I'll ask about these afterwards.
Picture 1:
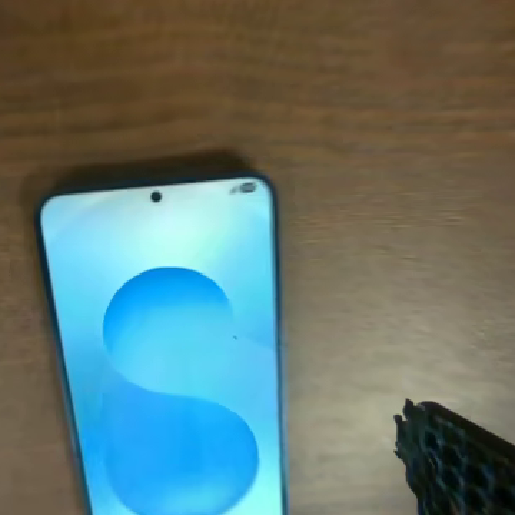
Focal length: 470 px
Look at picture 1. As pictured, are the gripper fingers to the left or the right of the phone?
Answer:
right
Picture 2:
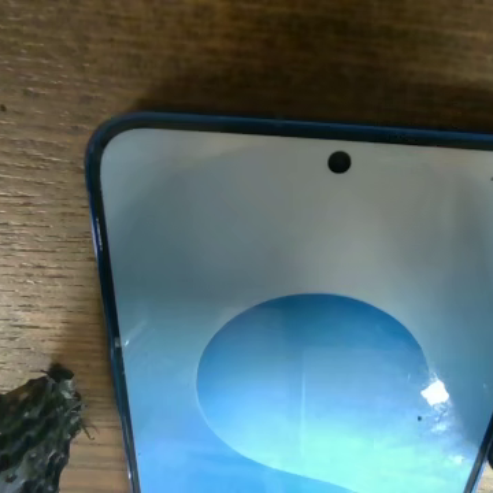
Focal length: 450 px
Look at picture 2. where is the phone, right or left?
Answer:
right
